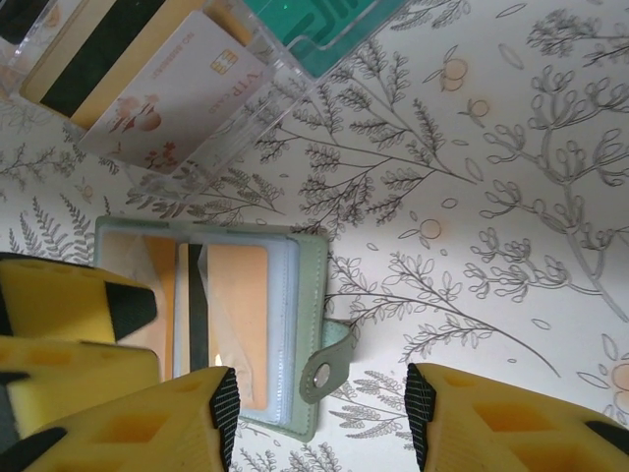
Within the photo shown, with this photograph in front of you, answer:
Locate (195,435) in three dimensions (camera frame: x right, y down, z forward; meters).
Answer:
(-0.021, 0.034, 0.065)

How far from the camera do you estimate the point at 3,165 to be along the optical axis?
0.287 m

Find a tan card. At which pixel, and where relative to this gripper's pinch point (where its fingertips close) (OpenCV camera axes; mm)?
[239, 315], offset (-42, 6, 107)

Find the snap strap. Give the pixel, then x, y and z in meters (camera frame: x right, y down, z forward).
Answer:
(319, 372), at (0.001, 0.057, 0.161)

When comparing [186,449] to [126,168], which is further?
[126,168]

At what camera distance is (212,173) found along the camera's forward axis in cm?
21.4

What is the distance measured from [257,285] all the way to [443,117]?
4.69 inches

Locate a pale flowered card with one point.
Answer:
(187,103)

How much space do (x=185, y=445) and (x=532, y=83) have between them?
0.562 ft

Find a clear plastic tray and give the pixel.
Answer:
(257,74)

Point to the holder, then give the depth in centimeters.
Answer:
(311, 285), 19.2 centimeters

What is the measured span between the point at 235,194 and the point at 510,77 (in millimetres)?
142

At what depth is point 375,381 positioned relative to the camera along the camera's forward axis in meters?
0.183

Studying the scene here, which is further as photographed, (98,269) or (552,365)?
(98,269)

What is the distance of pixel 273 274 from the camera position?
0.640 feet

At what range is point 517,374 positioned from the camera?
16.0 cm

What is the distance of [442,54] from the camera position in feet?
0.545

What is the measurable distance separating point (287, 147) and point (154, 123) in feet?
0.214

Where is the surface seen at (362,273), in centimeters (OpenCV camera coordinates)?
(2.1, 1.8, 18.4)

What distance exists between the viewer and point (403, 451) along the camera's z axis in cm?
18.0

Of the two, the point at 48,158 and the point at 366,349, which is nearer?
the point at 366,349

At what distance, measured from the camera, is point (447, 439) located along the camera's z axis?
0.068 m
